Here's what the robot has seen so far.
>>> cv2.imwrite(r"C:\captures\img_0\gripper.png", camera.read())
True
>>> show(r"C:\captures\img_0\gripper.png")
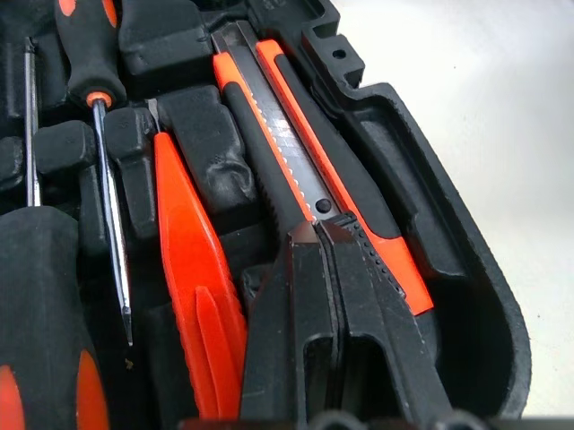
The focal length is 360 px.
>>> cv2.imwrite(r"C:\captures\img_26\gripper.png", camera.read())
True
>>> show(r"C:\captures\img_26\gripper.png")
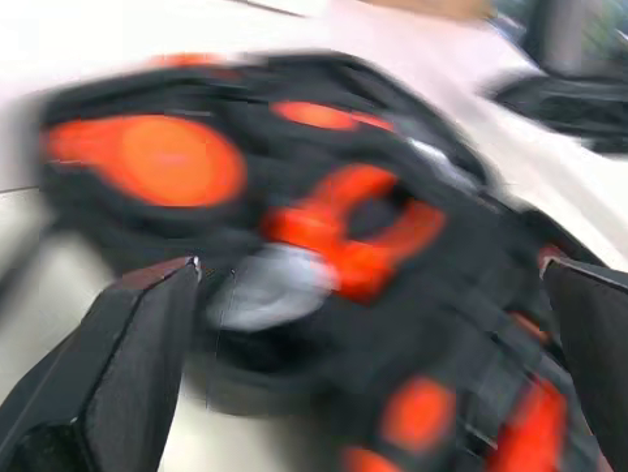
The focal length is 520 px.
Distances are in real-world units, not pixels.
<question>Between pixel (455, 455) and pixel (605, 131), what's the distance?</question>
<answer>255 mm</answer>
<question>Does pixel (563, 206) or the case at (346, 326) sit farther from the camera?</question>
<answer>Pixel (563, 206)</answer>
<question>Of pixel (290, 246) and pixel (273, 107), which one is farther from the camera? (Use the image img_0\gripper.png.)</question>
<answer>Pixel (273, 107)</answer>
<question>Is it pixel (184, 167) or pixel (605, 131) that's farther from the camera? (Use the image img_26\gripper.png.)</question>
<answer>Pixel (605, 131)</answer>
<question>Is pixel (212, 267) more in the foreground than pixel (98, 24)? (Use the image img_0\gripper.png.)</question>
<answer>Yes</answer>
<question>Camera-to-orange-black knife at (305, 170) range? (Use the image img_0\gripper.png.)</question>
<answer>118 mm</answer>
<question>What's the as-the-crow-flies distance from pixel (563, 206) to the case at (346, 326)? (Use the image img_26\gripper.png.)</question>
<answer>309 mm</answer>
